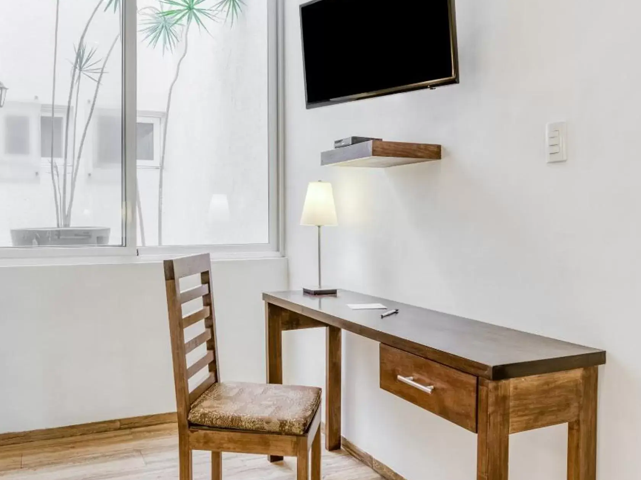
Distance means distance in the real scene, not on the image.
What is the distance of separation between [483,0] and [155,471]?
2213mm

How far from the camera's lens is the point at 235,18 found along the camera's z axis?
3.26m

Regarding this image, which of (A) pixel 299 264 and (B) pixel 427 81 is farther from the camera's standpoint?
(A) pixel 299 264

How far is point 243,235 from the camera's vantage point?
3.32m

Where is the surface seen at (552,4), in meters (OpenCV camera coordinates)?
(0.65, -0.67, 1.68)

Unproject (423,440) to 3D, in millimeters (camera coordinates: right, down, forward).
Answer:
(384, 749, 2261)

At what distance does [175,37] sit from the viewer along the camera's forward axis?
3.10m

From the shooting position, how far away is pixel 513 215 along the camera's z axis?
5.98 ft

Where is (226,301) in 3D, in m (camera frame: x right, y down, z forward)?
(-0.51, 0.33, 3.16)

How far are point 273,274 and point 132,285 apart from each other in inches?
30.0

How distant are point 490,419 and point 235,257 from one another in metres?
2.06

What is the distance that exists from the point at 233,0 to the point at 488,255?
2.19 m

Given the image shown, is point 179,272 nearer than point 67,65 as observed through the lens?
Yes

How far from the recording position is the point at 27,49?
277 centimetres

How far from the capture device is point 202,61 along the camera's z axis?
3.18 meters

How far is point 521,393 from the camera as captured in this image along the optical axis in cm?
144

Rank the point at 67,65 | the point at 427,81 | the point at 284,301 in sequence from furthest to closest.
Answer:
the point at 67,65
the point at 284,301
the point at 427,81

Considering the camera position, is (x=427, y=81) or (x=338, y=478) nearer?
(x=427, y=81)

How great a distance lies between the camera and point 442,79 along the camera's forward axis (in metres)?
1.93

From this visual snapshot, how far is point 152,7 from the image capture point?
3.04 m

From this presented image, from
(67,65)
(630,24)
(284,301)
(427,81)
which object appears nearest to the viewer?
(630,24)

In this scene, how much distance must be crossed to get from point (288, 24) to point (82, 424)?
2.35 meters

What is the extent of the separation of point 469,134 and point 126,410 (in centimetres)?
215
